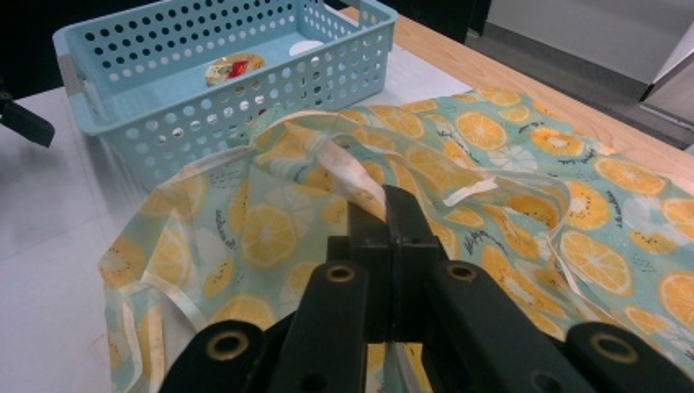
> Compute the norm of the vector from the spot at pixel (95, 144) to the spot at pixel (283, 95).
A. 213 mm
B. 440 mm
A
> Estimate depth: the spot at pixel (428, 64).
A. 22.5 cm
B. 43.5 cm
B
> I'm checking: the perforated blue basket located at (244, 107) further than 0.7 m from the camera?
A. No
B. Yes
A
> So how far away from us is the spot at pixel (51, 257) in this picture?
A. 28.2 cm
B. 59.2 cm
A
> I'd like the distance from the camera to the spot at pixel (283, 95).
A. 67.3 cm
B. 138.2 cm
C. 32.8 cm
C
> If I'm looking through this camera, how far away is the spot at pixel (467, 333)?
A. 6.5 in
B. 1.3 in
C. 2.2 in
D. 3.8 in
C
